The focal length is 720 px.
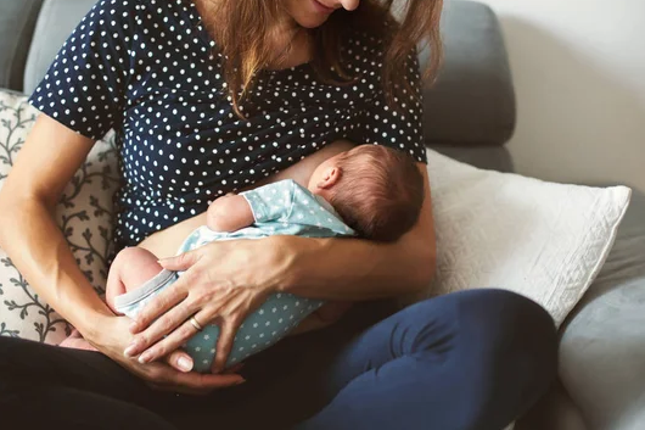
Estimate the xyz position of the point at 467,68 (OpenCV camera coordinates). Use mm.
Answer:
(340, -341, 1669)

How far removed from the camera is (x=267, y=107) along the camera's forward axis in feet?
4.14

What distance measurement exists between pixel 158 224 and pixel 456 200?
1.88 feet

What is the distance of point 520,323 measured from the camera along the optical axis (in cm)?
95

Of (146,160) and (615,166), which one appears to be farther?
(615,166)

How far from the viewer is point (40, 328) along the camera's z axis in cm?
120

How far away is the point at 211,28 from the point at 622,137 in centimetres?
132

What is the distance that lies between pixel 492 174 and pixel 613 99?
2.47ft

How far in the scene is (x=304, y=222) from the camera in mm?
1115

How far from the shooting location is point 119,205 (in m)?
1.34

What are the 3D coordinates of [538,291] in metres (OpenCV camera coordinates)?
(0.37, 0.13, 1.22)

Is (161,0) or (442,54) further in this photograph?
(442,54)

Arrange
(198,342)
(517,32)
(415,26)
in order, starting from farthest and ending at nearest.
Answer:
(517,32), (415,26), (198,342)

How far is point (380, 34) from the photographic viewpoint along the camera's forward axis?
138 centimetres

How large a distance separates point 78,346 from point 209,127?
0.41 metres

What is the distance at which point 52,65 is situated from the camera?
120 centimetres

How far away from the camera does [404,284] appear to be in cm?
125

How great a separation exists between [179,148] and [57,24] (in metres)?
0.61

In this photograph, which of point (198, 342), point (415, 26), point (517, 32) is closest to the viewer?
point (198, 342)

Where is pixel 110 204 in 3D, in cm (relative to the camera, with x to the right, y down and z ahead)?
(-39, -2, 134)

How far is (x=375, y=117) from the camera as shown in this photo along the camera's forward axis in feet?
4.40

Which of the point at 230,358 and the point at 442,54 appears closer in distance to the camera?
the point at 230,358

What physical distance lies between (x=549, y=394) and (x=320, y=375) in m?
0.42
